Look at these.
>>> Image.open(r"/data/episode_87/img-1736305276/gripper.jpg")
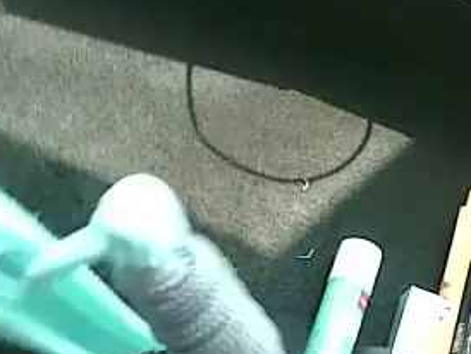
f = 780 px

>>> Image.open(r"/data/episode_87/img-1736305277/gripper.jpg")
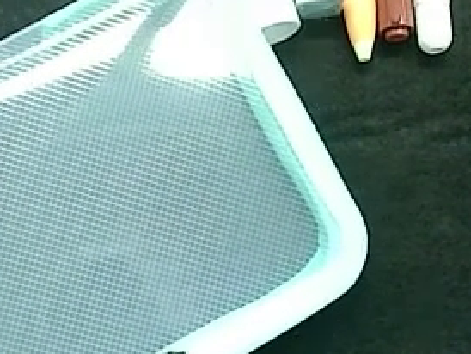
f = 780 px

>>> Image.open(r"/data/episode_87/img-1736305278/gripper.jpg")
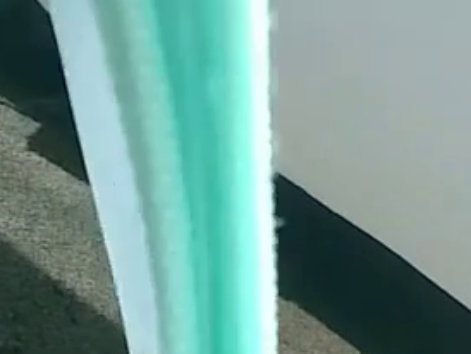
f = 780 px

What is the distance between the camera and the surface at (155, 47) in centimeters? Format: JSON {"estimate_cm": 9.1}
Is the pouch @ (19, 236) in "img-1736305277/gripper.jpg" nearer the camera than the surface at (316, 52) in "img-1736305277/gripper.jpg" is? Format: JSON {"estimate": true}
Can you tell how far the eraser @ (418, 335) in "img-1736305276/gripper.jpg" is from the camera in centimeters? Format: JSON {"estimate_cm": 35.8}
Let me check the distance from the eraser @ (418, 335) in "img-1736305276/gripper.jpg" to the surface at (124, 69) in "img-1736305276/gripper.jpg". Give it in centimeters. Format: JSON {"estimate_cm": 21.1}
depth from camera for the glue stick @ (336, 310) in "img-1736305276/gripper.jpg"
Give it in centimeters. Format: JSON {"estimate_cm": 36.2}
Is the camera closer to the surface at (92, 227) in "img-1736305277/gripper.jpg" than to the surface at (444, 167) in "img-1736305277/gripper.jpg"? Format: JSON {"estimate": true}
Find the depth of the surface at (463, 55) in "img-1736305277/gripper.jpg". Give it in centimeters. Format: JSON {"estimate_cm": 28.3}
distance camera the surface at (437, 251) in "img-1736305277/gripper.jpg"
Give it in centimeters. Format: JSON {"estimate_cm": 27.2}
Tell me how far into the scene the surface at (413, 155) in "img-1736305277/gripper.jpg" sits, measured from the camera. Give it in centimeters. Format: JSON {"estimate_cm": 27.9}
